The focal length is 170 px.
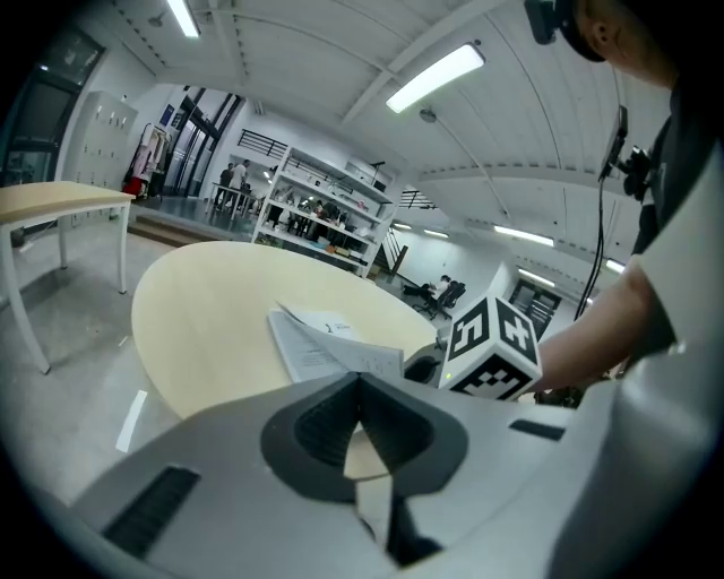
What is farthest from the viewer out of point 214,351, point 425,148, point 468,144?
point 425,148

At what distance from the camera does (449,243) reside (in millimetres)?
5061

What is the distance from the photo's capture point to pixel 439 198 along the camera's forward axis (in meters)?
3.649

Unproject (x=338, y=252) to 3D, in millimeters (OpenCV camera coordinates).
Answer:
(-360, -627, 2822)

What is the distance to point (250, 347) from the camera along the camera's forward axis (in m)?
0.237

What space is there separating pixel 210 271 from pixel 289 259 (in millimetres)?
431

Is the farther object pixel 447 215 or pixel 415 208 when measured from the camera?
pixel 415 208

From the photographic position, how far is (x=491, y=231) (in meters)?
3.575

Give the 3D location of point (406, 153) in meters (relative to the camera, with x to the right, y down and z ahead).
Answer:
(0.878, -2.595, 2.676)

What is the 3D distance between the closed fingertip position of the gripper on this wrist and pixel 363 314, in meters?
0.457

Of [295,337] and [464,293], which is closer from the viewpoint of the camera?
[295,337]

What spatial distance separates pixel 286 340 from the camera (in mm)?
286

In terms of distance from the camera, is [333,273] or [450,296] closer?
[333,273]

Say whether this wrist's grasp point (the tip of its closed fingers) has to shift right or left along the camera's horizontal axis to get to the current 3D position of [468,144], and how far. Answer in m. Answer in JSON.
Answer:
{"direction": "right", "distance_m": 1.504}

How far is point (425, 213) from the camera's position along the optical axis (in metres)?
5.184

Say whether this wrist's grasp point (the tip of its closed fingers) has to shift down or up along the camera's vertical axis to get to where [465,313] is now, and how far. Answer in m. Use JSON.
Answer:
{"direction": "up", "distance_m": 0.030}

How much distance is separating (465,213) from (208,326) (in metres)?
5.178

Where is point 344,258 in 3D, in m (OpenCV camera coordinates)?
(-0.265, -0.531, 2.831)

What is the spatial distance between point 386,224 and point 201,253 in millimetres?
3114

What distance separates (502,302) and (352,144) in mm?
3806

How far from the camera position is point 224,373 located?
0.568 ft

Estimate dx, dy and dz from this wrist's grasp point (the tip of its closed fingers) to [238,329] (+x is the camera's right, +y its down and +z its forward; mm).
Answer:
(-219, 15, 146)

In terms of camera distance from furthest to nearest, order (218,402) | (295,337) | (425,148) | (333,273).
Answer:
1. (425,148)
2. (333,273)
3. (295,337)
4. (218,402)

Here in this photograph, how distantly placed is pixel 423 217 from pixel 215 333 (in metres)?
6.075

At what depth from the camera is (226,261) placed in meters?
0.451

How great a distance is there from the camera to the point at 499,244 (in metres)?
3.929

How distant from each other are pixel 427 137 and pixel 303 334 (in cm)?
316.2
